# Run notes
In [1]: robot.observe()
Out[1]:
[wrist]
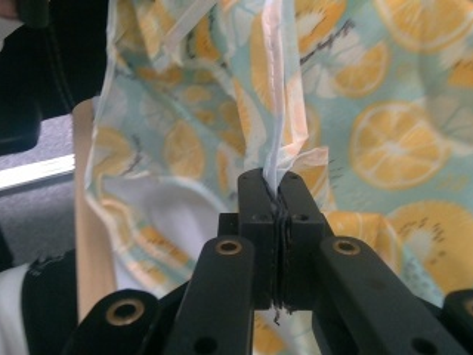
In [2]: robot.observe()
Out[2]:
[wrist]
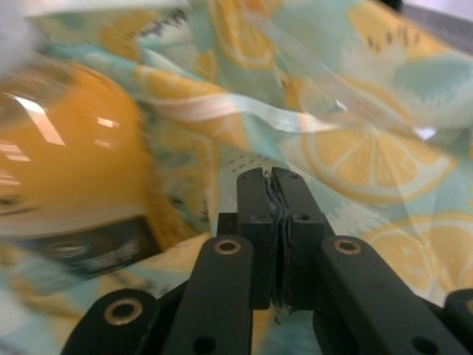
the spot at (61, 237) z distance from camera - 9.4 cm
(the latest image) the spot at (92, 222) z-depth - 9.8 cm
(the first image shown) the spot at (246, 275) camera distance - 6.2 cm
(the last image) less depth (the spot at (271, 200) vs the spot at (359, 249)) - The spot at (359, 249)
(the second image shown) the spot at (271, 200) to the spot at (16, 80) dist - 7.2 cm
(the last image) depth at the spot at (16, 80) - 7.9 cm
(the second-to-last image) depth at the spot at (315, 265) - 7.4 cm
